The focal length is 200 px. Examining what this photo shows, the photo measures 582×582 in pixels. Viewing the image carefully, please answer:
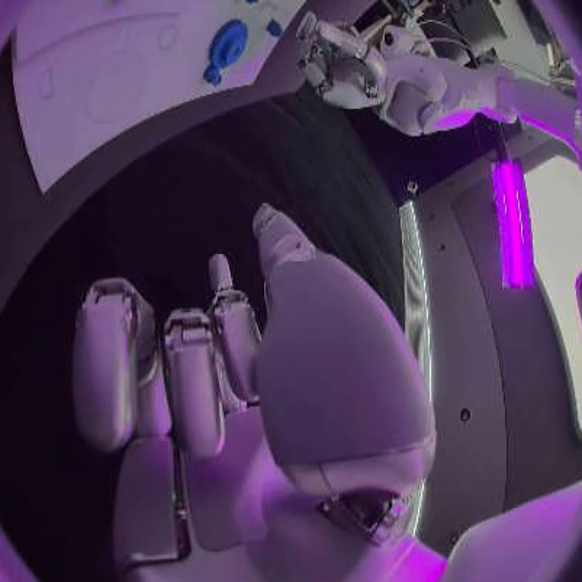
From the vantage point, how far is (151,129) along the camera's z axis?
196mm

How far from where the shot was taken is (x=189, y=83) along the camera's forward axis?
0.587 feet

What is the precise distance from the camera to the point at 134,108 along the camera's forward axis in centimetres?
13.0

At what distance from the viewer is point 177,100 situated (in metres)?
0.186

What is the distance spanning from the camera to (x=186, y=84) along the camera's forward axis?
0.177 metres

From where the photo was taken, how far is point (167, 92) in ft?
0.519

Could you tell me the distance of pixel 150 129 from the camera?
194mm
